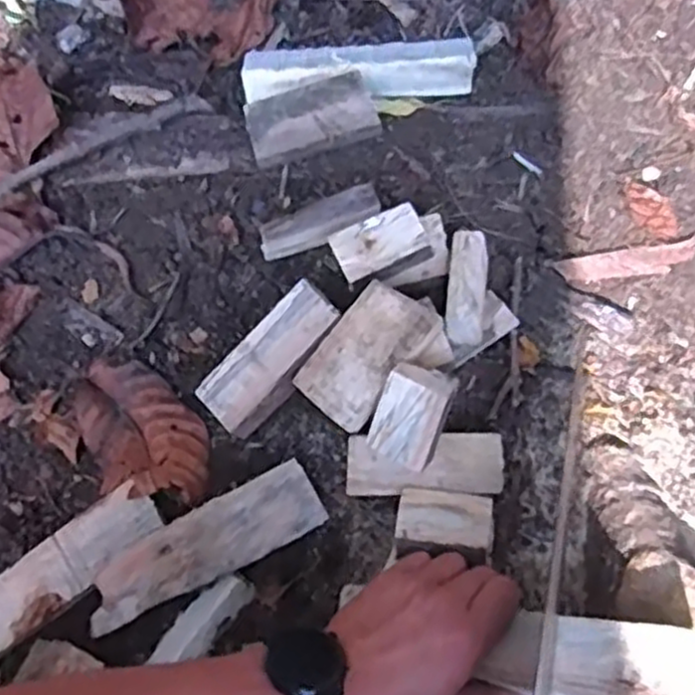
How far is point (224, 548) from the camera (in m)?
0.517
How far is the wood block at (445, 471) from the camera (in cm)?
54.1
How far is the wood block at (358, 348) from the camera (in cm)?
54.4
